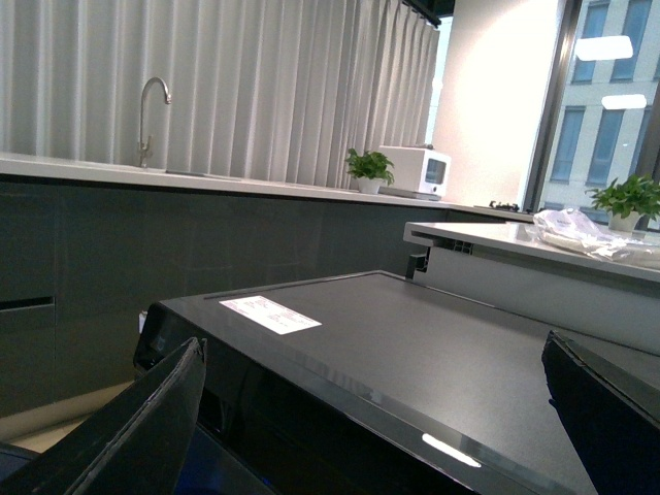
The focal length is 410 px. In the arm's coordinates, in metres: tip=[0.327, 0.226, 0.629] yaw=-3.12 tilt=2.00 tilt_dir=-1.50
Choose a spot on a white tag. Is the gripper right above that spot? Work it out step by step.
White tag: pixel (269, 312)
Where the gripper would land: below the picture
Offset right in the picture ≈ -0.069 m
Offset up in the picture ≈ 0.417 m
Picture right, in the arm's axes = (cos(yaw), sin(yaw)) = (cos(-3.12), sin(-3.12)) = (-1.000, -0.022)
Picture up, in the arm's axes = (-sin(yaw), cos(yaw)) = (0.022, -1.000)
Move = offset right · picture right + offset up · picture up = -0.069 · (-1.000, -0.022) + 0.417 · (0.022, -1.000) = (0.078, -0.415) m
Goal = tip + move = (0.327, 0.226) + (0.078, -0.415) = (0.405, -0.189) m
Distance to move = √(0.078² + (-0.415)²) = 0.422 m
Lined up (within 0.02 m)? 0.422 ≥ 0.02, so no
